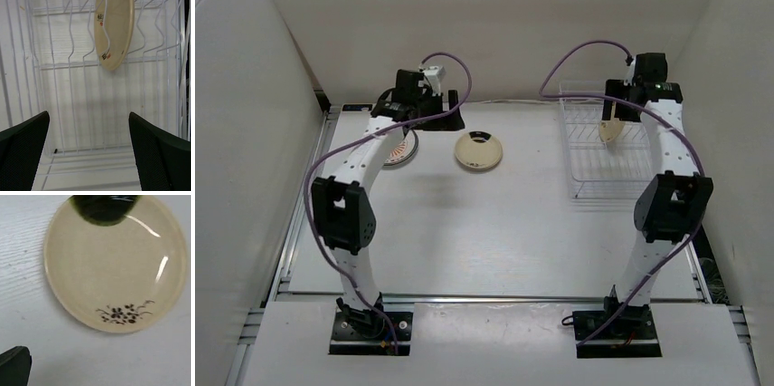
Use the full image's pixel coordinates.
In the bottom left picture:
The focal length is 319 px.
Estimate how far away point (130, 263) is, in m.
0.351
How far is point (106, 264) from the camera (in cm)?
34.2
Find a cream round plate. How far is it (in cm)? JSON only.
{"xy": [116, 258], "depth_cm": 34.5}
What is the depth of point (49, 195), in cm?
32.4
